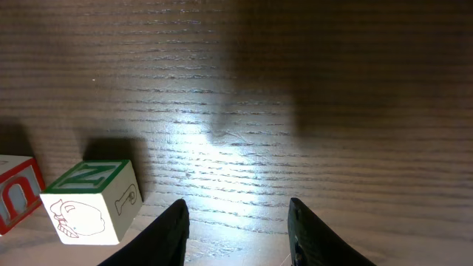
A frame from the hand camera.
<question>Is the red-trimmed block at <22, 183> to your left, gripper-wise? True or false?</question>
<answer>True</answer>
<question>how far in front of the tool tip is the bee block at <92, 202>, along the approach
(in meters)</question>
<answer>0.01 m</answer>
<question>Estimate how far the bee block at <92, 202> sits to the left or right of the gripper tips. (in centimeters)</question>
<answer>Left 6 cm</answer>
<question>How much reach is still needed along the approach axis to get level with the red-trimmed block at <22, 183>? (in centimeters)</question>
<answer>3 cm</answer>
